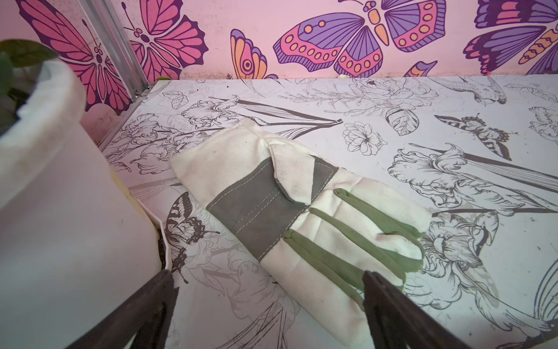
- need to line the fingers up with the white pot near (60, 211), which way, left or right?
= left
